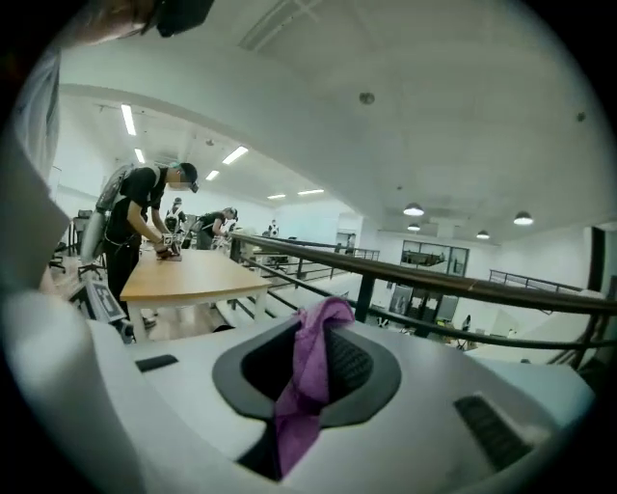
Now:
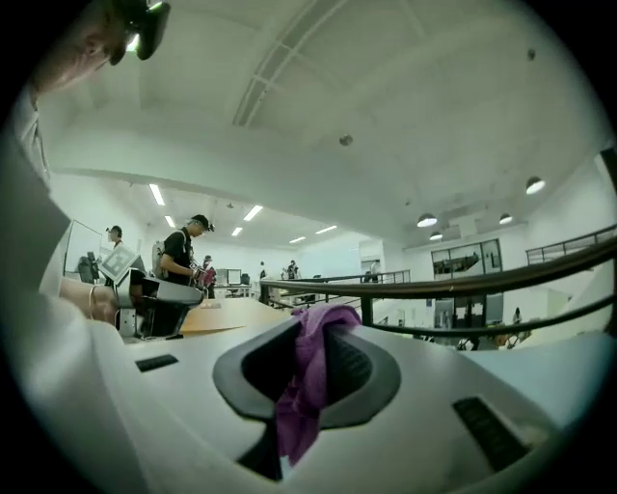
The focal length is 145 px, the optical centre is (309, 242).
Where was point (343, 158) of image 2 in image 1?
[353, 119]
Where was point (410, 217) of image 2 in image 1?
[396, 202]
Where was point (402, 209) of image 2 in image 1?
[391, 192]
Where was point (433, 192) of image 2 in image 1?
[428, 186]
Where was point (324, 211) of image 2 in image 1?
[317, 170]
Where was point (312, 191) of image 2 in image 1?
[310, 144]
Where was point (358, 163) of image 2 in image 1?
[366, 130]
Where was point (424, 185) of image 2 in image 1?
[422, 176]
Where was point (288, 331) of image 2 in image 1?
on the gripper
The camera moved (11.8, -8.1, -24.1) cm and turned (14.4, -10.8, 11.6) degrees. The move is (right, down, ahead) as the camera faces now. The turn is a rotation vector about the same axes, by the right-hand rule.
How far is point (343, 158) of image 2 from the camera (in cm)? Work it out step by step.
In image 1: (353, 119)
Lens distortion: too large to triangulate
Estimated depth ≈ 268.1 cm
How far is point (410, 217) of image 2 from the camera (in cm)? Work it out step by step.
In image 1: (396, 202)
Lens distortion: too large to triangulate
Estimated depth ≈ 428.0 cm
